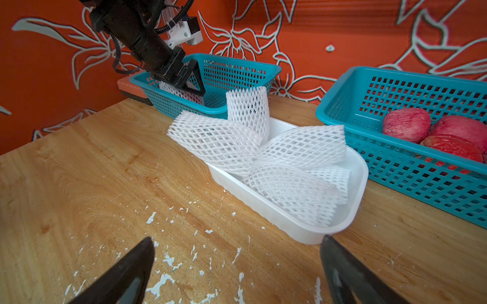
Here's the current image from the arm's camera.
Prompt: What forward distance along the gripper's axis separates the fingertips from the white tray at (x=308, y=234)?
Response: 0.075 meters forward.

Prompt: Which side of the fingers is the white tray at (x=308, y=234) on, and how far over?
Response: I'd say 0.081 meters right.

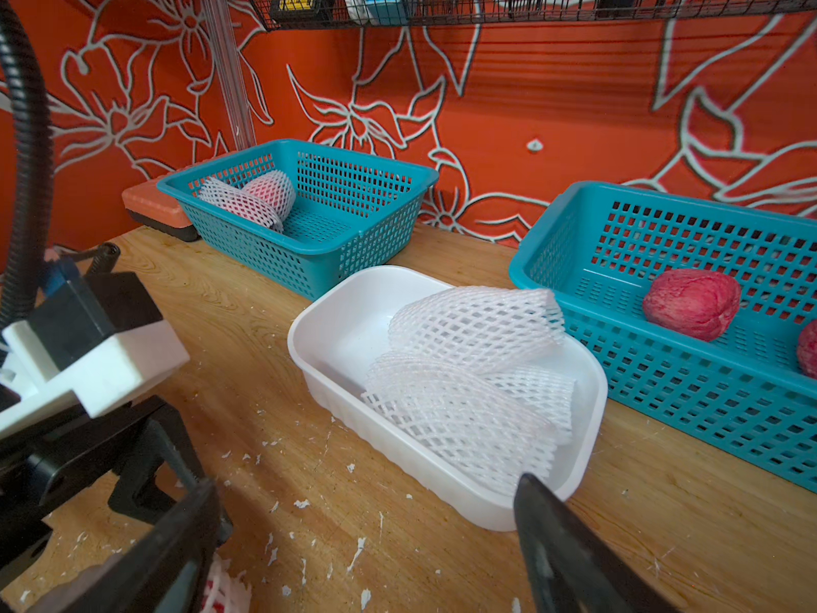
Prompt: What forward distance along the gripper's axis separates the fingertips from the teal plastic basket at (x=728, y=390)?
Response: 0.127 meters forward.

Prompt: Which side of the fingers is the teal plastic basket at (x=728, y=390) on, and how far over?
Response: I'd say 0.249 meters right.

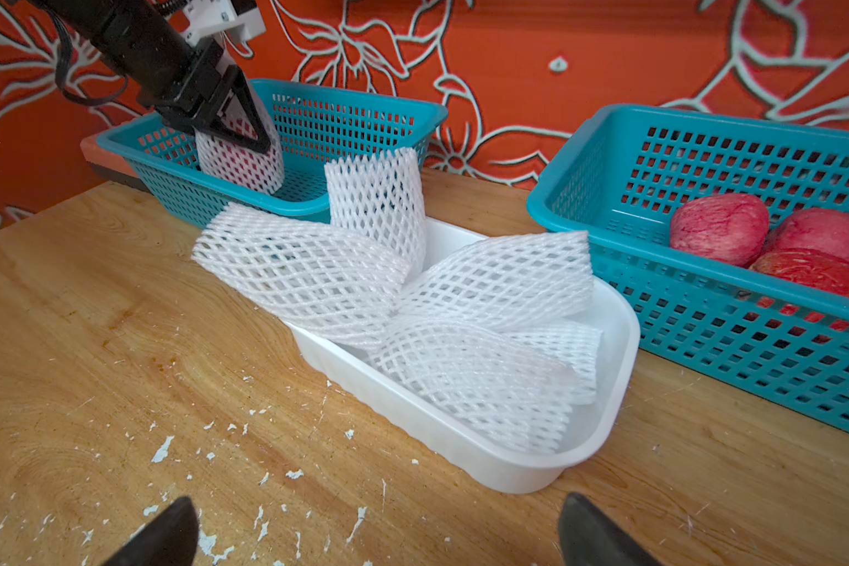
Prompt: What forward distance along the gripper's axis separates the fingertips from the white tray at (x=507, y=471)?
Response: 0.079 meters forward.

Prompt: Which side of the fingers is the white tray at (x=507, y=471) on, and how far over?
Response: I'd say 0.067 meters right.

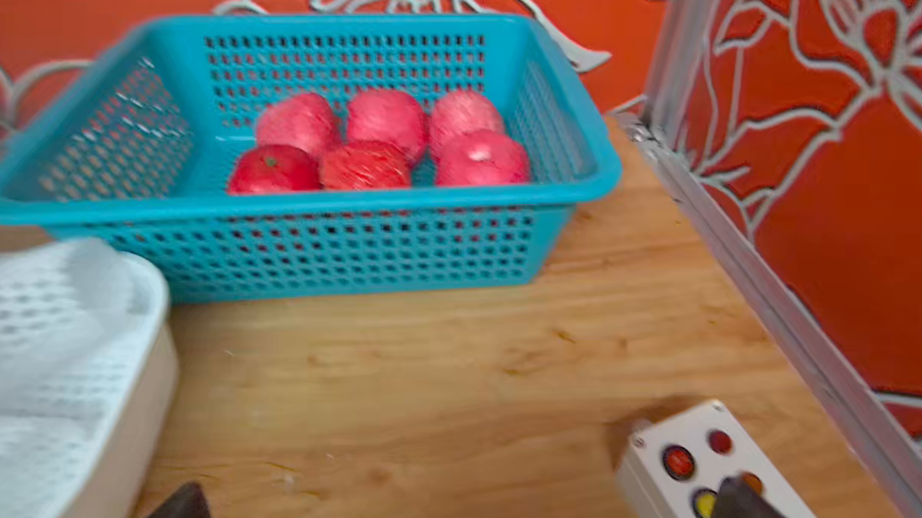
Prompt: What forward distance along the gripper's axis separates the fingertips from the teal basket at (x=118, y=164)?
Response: 0.280 meters forward.

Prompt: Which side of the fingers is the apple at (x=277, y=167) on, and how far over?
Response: I'd say 0.132 meters left.

